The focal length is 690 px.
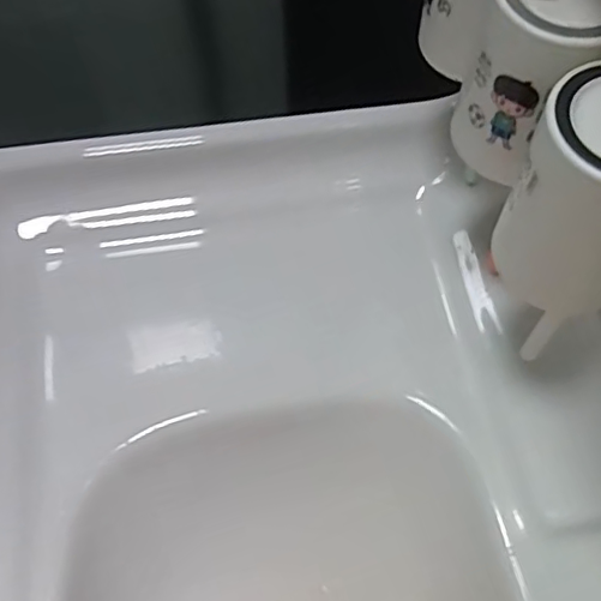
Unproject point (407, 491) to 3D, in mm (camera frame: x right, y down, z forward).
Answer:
(80, 141, 506)

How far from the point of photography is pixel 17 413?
50.6cm

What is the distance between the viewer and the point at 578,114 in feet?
0.88

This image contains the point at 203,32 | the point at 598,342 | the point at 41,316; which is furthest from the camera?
the point at 203,32

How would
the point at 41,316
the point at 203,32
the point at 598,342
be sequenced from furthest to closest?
the point at 203,32
the point at 41,316
the point at 598,342

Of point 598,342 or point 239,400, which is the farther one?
point 239,400

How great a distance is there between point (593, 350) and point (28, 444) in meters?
0.40

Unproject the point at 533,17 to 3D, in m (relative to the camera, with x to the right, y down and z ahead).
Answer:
(0.103, -0.126, 0.297)

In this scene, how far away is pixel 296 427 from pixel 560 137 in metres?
0.32

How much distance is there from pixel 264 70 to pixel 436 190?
334 millimetres

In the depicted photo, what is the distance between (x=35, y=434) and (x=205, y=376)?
12.4 centimetres

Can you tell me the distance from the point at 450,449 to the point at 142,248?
0.27 meters

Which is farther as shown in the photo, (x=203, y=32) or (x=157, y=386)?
(x=203, y=32)

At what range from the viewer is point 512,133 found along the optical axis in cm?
34.2

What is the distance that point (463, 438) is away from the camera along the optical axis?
49.0cm

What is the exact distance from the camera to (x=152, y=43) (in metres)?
0.73

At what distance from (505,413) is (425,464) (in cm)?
7.1

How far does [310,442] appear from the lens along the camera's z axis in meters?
0.52

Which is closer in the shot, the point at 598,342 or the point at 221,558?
the point at 598,342

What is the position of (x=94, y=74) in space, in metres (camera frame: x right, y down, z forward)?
(-0.219, -0.242, 0.762)

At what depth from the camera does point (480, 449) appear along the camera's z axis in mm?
486

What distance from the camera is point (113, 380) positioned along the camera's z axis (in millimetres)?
522

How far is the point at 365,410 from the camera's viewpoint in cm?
50.5
